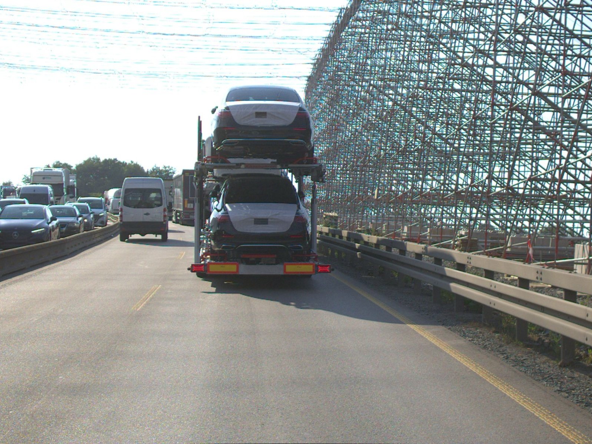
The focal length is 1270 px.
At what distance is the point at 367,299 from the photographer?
20.9m

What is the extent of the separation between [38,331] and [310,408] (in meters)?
6.38

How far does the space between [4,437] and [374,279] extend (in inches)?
731

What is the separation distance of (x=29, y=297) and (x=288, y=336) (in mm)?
6815

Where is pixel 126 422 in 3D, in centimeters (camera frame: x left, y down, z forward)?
(119, 140, 892)

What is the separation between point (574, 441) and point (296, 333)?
7198 mm

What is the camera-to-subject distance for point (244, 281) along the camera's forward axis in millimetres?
22503

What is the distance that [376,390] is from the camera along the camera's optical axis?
10.6 m

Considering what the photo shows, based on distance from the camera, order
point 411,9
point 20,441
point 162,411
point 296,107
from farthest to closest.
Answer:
point 411,9, point 296,107, point 162,411, point 20,441

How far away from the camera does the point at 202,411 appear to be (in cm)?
957

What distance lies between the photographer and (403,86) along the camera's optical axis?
65540 mm

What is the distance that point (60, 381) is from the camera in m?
10.9

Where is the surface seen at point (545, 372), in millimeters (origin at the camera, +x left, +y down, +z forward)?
(-2322, 1383, 11792)

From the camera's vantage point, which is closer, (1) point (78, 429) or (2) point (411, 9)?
(1) point (78, 429)

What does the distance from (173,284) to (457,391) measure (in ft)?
45.1

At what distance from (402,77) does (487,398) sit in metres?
51.6

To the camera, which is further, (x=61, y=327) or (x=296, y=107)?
(x=296, y=107)

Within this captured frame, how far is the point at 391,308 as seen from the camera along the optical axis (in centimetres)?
1911

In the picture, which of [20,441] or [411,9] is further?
[411,9]

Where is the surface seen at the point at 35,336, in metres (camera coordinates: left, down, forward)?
(2.97, 1.30, 14.41)

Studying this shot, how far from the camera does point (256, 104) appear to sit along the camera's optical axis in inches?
878

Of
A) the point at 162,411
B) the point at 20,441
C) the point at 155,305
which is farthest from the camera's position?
the point at 155,305

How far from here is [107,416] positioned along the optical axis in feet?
29.9
